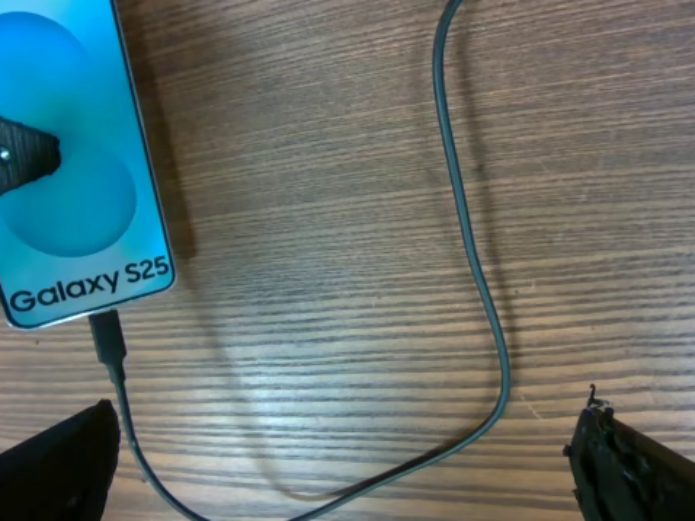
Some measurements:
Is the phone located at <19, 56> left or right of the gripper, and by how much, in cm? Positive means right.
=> -12.6
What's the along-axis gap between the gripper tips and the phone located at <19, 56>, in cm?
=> 12.2
